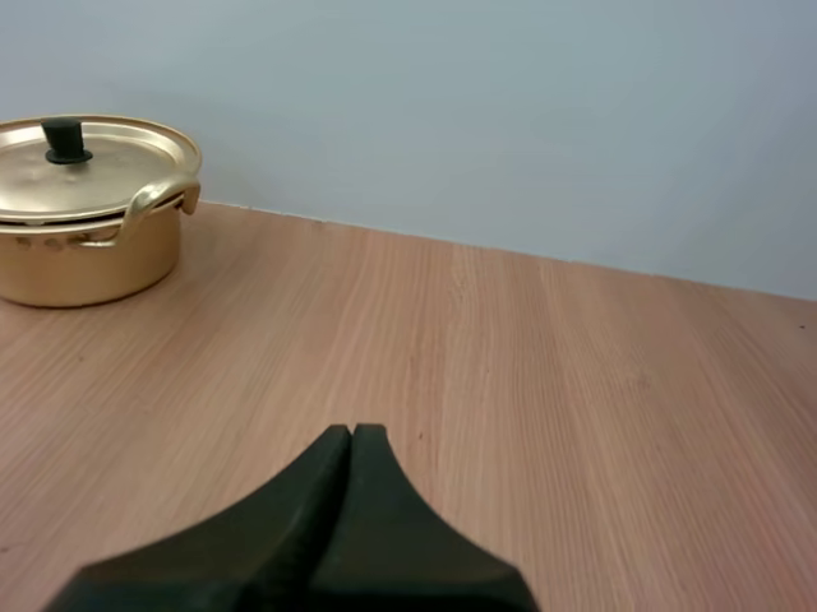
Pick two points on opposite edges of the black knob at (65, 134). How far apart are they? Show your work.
True size ≈ 2.9 cm
Endpoints: (64, 118), (69, 163)
Size in the image = √((69 − 64)² + (163 − 118)²) = 45 px
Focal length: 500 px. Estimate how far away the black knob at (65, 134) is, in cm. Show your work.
Depth = focal length × true size ÷ size in the image = 500 × 2.9 ÷ 45 = 32.2 cm
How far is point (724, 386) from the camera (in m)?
0.358
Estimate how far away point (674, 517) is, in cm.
26.1
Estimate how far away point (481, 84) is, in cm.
40.4
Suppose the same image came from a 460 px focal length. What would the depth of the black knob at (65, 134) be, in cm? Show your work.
Depth = focal length × true size ÷ size in the image = 460 × 2.9 ÷ 45 = 29.6 cm
